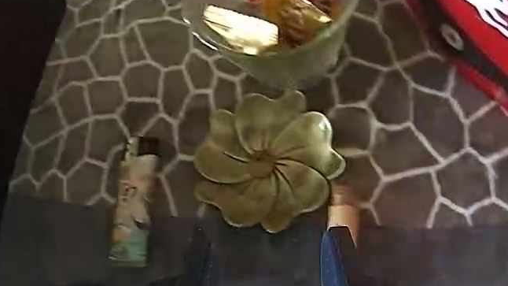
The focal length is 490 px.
To get the lighter @ x=134, y=204 over to the brass flower dish @ x=267, y=157, would it have to go right or left in the image?
Answer: right
On the screen, which way vertically is the brass flower dish @ x=267, y=157 from the lighter @ x=134, y=204? Up or down?
Answer: up
Does the brass flower dish @ x=267, y=157 measure under 20cm across?
Answer: yes
